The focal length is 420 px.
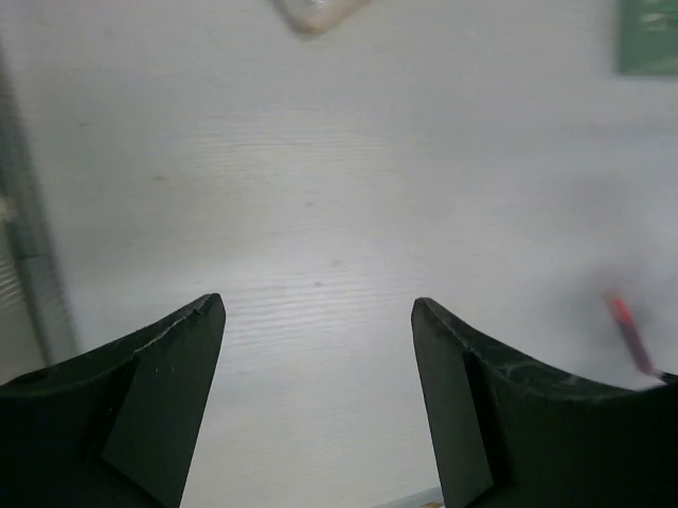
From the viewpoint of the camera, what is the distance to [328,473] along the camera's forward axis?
31.5 centimetres

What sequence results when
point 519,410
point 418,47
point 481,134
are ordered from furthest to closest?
point 481,134, point 418,47, point 519,410

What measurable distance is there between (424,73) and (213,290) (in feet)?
0.699

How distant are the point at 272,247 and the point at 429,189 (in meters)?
0.128

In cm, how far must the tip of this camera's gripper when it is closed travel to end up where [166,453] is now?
6.7

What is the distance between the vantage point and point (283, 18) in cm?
25.8

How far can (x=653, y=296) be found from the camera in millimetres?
435

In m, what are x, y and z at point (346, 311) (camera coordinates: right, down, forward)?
(0.012, 0.039, 0.302)

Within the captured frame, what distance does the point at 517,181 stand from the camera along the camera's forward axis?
346 mm

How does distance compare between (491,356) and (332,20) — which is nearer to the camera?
(491,356)

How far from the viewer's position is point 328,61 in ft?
0.895

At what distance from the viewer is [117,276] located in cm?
24.3

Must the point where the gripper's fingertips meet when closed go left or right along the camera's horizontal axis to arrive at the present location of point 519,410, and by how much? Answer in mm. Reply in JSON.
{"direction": "right", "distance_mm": 35}

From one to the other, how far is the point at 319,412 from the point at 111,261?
0.574ft

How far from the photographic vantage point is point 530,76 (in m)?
0.336

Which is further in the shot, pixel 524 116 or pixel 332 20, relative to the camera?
pixel 524 116

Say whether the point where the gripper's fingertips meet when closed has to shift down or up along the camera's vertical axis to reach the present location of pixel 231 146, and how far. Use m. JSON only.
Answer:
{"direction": "up", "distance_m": 0.086}

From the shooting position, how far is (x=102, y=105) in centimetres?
22.8

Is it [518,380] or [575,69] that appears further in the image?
[575,69]

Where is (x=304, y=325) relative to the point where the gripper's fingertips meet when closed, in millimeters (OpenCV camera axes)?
(-13, 30, 142)

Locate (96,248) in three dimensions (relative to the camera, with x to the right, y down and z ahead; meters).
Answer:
(-0.134, -0.006, 0.237)

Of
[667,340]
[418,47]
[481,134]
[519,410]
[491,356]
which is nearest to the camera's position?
[519,410]

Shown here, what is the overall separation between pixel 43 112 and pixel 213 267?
12.2 centimetres

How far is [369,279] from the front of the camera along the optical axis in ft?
1.003

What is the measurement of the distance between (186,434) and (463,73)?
1.006 ft

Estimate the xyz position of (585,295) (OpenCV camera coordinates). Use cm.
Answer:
(24.4, 3.6, 39.5)

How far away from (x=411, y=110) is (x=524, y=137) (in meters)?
0.111
